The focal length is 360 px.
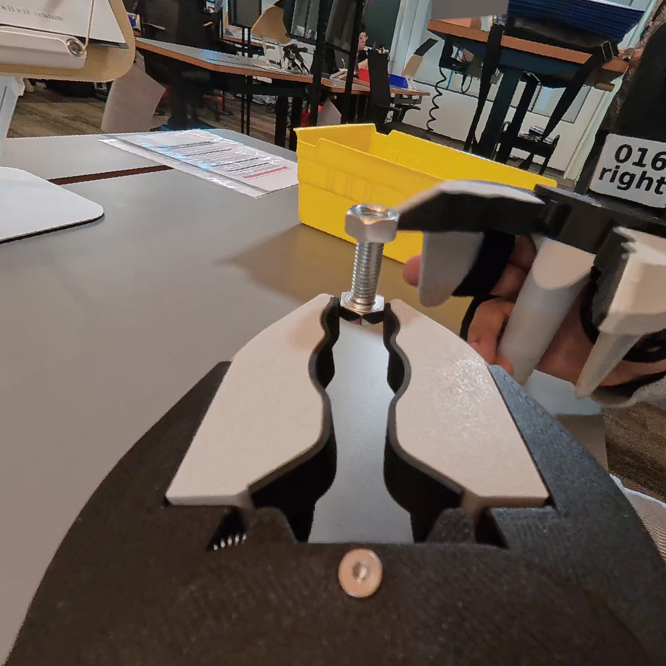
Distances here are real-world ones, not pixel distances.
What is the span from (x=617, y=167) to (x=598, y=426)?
17.8cm

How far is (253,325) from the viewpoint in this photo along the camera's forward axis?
0.940 feet

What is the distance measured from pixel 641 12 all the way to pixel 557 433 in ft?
5.79

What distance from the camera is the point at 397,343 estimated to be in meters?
0.10

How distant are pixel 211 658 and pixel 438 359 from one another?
7.1 cm

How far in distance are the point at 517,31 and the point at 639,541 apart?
1.82m

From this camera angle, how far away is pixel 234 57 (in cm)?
257.5

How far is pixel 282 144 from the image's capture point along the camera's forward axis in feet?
10.50

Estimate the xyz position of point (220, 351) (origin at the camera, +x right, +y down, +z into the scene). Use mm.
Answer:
(-75, 12, 258)

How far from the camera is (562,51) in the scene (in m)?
1.19

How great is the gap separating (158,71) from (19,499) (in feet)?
9.70

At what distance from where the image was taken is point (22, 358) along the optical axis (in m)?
0.23

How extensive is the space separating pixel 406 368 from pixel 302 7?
3.934 feet

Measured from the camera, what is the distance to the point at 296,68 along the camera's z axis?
270.9cm

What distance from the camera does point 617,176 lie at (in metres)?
0.18

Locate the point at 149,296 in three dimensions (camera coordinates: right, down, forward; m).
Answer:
(-0.139, -0.029, 0.295)

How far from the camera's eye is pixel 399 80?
13.017ft

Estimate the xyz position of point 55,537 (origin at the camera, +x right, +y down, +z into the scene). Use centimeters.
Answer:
(-11.1, 8.2, 16.1)
